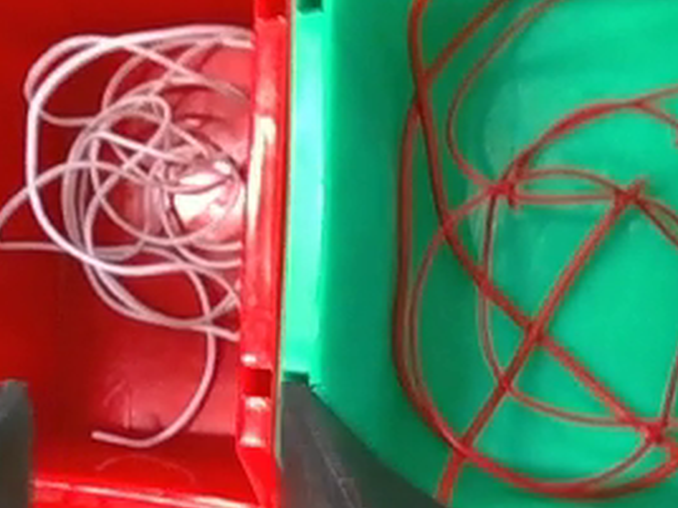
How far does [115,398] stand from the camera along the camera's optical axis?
32.3cm

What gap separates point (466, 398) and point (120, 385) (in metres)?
0.11

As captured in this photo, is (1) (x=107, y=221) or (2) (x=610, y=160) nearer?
(2) (x=610, y=160)

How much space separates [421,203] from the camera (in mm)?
287

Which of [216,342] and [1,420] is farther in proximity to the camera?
[216,342]

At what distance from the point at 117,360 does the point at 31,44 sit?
0.348 feet

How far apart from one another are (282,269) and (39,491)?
114 millimetres

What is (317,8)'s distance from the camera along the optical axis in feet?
0.77

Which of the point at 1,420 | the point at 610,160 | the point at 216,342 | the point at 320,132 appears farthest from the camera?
the point at 216,342

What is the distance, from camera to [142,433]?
1.043ft

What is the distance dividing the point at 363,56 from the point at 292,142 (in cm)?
3.1

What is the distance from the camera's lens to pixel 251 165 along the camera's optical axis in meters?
0.23

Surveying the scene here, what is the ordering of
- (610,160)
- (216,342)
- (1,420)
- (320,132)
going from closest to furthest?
(1,420) < (320,132) < (610,160) < (216,342)

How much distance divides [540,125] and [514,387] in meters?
0.07

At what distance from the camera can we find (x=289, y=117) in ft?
0.77

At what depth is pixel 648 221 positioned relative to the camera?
279 mm

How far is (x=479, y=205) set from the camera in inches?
11.41

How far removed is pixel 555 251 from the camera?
0.28 meters

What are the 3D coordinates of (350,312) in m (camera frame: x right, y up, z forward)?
(0.002, -0.014, 0.241)

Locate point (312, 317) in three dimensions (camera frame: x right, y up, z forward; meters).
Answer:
(-0.006, -0.014, 0.225)

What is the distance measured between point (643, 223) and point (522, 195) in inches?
1.27

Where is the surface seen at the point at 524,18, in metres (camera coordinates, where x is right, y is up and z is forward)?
(0.051, 0.066, 0.292)

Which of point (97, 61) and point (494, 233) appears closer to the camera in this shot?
point (494, 233)
